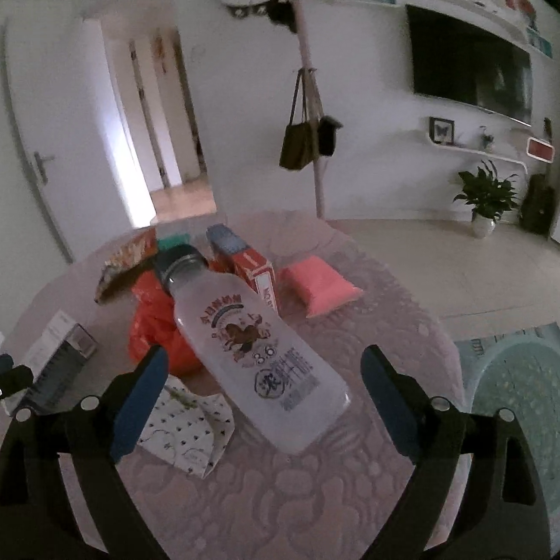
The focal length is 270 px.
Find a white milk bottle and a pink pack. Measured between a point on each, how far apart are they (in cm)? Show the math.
White milk bottle: at (250, 345), depth ≈ 14.3 cm
Pink pack: at (319, 284), depth ≈ 21.9 cm
Gap across the image ≈ 6.2 cm
Depth gap = 21.9 - 14.3 = 7.6 cm
Distance = √(gap across the image² + depth gap²) = √(6.2² + 7.6²) = 9.8 cm
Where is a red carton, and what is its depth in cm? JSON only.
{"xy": [252, 269], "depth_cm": 18.3}
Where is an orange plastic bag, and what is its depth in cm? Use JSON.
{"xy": [155, 319], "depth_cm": 20.0}
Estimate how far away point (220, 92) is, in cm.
129.0
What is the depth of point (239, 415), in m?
0.169
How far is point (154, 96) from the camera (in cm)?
232.1
